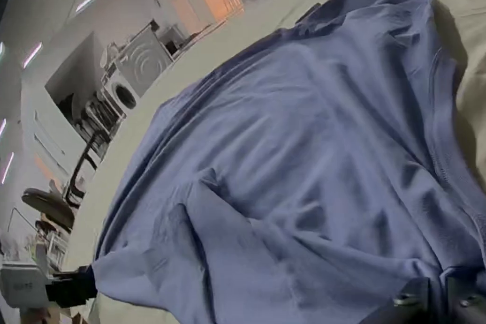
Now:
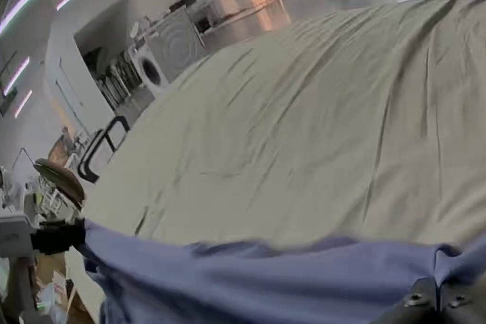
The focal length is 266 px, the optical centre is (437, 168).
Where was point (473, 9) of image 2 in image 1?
out of view
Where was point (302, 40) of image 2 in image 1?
[271, 8]
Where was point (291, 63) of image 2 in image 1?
[262, 22]
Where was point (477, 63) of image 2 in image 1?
out of view
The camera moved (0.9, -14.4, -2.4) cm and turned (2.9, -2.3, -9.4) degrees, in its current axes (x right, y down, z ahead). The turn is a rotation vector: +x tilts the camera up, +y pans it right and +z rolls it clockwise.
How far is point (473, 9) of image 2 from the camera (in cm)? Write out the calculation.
In image 1: out of view, so can't triangulate
Estimated depth: about 67.3 cm
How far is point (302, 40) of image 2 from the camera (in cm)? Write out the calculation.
In image 1: (271, 8)
Lens distortion: too large to triangulate
Estimated depth: about 68.4 cm
